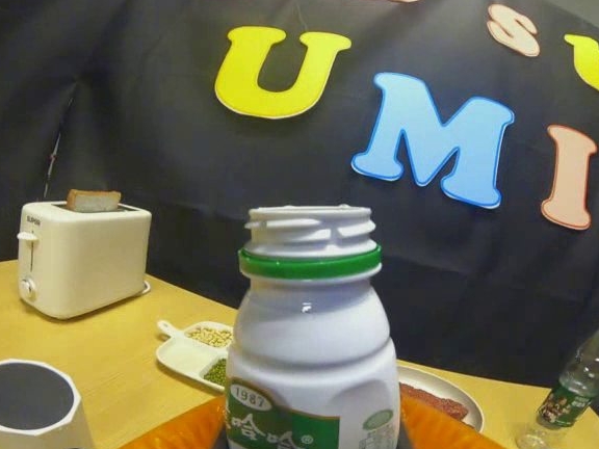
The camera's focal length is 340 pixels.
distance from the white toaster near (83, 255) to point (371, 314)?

47.7 cm

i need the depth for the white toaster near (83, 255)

42.7 cm

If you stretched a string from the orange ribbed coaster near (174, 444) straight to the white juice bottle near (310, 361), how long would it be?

6.4 cm

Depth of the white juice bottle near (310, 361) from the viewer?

8.0 cm

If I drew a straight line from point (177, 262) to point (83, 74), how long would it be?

95.1 cm

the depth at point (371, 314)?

9.0 cm

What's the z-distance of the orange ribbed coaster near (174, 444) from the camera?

8.6 cm

